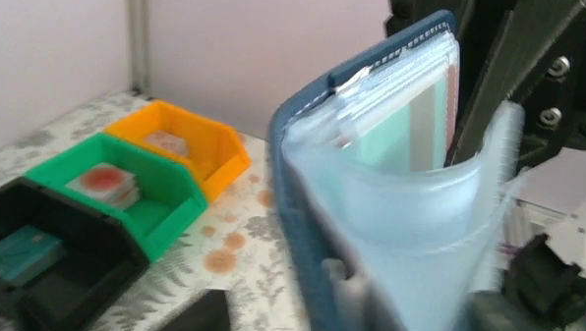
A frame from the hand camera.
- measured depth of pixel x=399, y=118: 9.0 centimeters
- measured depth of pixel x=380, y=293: 6.7 centimeters
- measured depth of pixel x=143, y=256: 51.2 centimeters
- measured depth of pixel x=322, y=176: 7.4 centimeters
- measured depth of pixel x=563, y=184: 72.8 centimeters
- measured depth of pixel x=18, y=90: 67.9 centimeters
